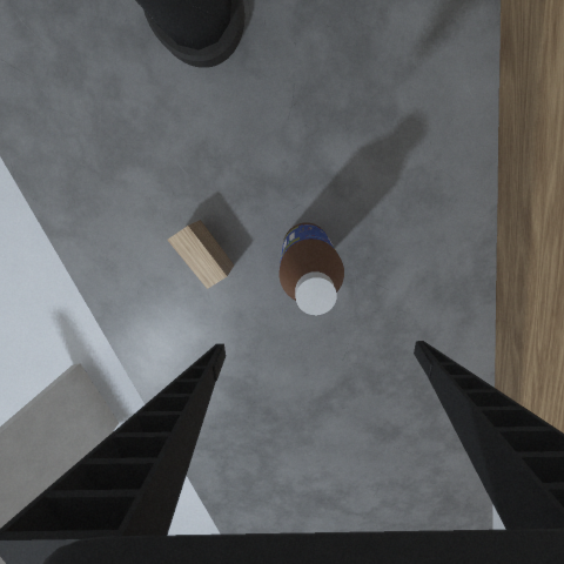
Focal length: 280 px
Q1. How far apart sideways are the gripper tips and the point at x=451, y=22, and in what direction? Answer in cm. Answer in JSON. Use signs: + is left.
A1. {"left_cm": -14.2}

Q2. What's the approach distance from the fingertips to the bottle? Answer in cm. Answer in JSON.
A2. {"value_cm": 9.3}

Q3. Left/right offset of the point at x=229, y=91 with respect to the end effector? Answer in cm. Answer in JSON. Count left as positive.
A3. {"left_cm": 8.2}

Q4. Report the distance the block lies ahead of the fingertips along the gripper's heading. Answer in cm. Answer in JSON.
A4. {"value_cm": 18.1}

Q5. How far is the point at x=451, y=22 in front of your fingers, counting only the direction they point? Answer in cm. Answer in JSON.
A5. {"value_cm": 23.8}

